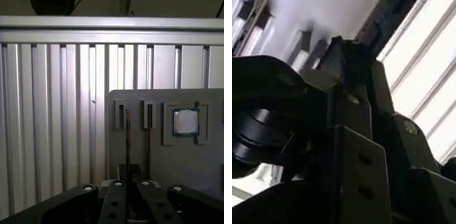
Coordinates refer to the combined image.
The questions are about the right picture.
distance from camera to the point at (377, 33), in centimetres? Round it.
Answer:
Its depth is about 15 centimeters.
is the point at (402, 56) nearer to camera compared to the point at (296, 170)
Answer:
No.
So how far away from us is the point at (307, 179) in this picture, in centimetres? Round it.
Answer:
Around 10 centimeters.
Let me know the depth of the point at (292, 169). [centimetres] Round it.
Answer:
Maybe 11 centimeters.
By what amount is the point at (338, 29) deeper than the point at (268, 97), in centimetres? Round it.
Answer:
Depth difference is 15 centimeters.
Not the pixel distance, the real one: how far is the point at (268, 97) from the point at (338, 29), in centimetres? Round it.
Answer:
Around 16 centimeters, point to point.
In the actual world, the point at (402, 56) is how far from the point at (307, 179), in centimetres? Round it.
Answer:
I'd say 18 centimeters.
